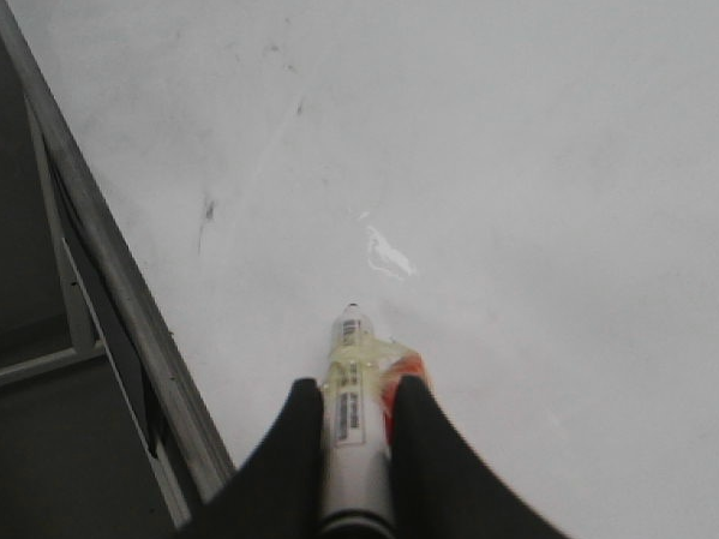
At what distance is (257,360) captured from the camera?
0.283m

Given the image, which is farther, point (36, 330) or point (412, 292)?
point (36, 330)

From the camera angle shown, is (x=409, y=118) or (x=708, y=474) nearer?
(x=708, y=474)

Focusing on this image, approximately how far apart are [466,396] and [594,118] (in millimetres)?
121

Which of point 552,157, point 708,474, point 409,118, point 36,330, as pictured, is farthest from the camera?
point 36,330

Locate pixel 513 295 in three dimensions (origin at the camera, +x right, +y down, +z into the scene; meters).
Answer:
(0.061, 0.010, 0.231)

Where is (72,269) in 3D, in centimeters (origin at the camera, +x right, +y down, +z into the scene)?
(-52.6, 0.0, 109.0)

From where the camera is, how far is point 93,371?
1.296 meters

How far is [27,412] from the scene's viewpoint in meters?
1.205

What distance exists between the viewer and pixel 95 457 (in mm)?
1167

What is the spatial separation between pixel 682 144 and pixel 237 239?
0.686 feet

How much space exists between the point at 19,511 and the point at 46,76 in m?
0.923

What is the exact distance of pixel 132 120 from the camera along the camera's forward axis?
15.31 inches

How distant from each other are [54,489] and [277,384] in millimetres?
1056

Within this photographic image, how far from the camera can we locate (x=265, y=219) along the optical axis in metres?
0.307

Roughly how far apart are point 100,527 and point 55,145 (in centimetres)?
89.4

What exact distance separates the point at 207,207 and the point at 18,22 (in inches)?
13.42

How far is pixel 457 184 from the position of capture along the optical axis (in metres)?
0.256

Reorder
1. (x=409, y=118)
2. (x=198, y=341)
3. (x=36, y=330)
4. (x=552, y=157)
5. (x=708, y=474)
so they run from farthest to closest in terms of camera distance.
(x=36, y=330), (x=198, y=341), (x=409, y=118), (x=552, y=157), (x=708, y=474)

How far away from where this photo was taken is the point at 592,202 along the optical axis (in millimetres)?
225

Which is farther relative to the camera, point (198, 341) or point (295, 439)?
point (198, 341)

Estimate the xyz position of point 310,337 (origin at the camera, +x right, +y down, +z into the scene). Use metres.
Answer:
(-0.023, 0.032, 0.272)

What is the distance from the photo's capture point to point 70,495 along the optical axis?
1.112m
